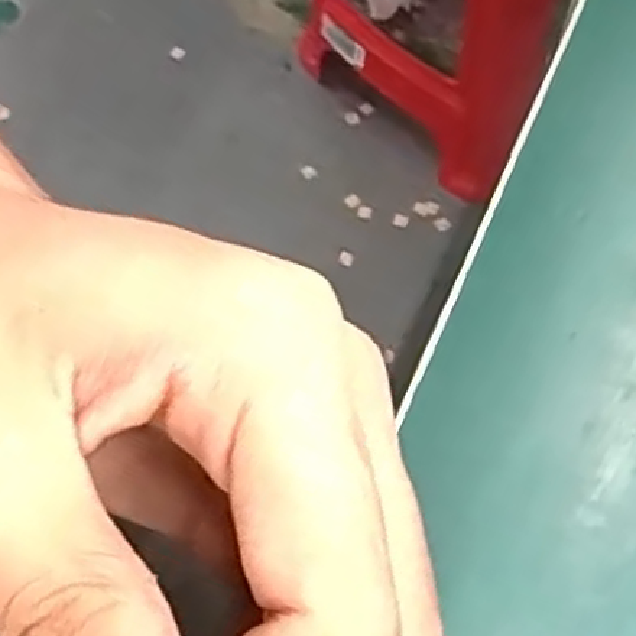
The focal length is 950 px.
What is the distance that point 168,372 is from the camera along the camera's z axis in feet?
0.416

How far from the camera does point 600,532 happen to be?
20.2cm

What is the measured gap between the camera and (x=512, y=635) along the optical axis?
19.2 centimetres

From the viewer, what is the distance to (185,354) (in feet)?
0.412

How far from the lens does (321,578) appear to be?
11.6cm

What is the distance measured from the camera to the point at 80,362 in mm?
132

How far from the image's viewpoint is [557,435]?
0.705 ft
